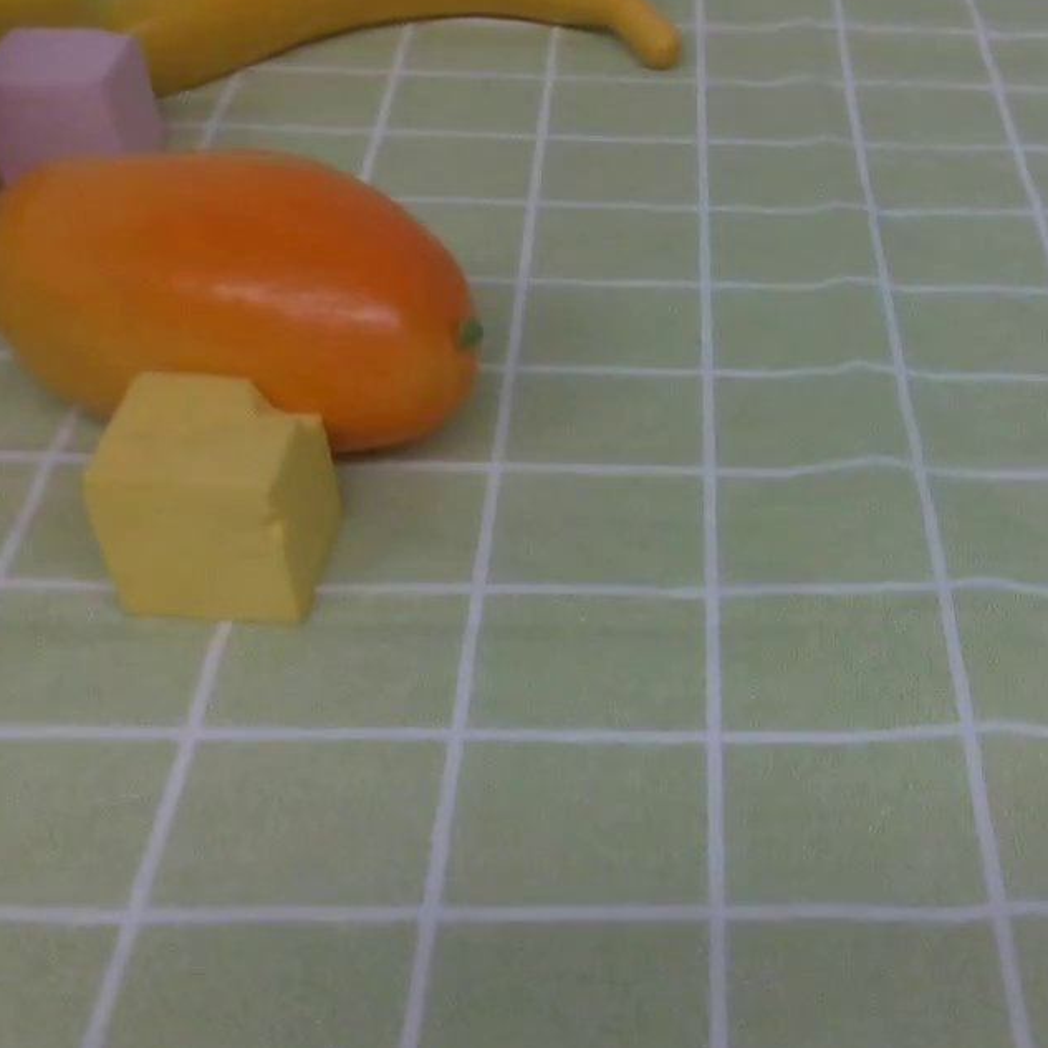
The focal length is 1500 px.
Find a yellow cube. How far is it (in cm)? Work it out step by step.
Position in the image: (214, 497)
Opposite edges: (82, 492), (342, 503)
Apparent size = √((342 − 82)² + (503 − 492)²) = 260 px
True size ≈ 5.1 cm
Depth = focal length × true size ÷ apparent size = 1500 × 5.1 ÷ 260 = 29.4 cm
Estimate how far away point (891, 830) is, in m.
0.274
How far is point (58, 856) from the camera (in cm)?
26.4
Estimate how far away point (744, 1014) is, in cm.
24.6
